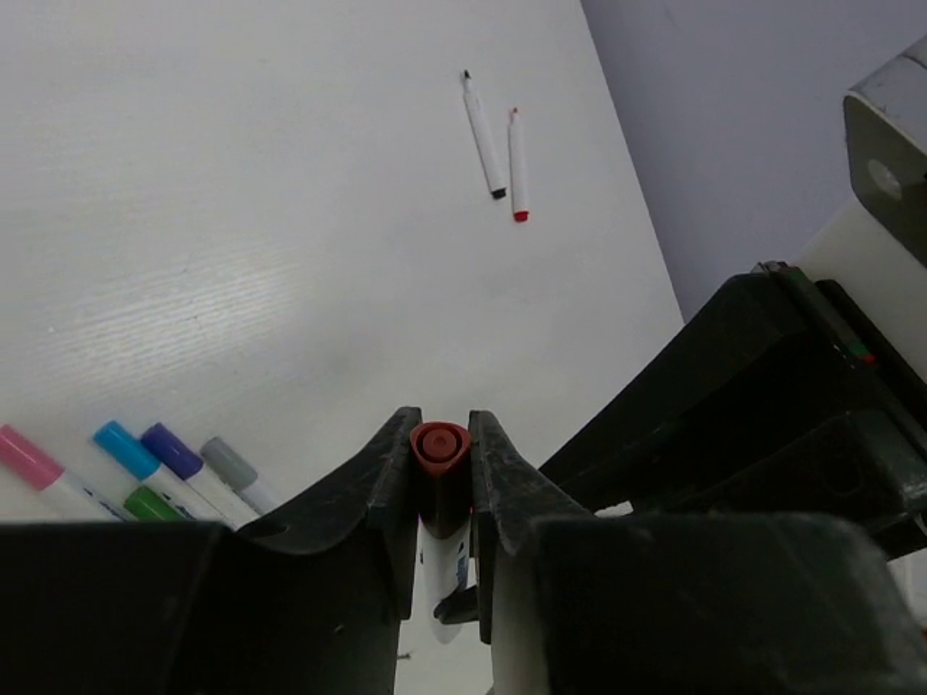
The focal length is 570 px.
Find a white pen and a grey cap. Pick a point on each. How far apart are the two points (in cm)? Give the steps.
White pen: at (474, 107), depth ≈ 48.1 cm
Grey cap: at (223, 459), depth ≈ 29.4 cm
Offset in the image plane ≈ 29.7 cm
Depth offset = 48.1 - 29.4 = 18.7 cm
Total distance = √(offset in the image plane² + depth offset²) = √(29.7² + 18.7²) = 35.1 cm
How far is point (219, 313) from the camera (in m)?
0.31
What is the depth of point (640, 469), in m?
0.16
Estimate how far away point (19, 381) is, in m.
0.24
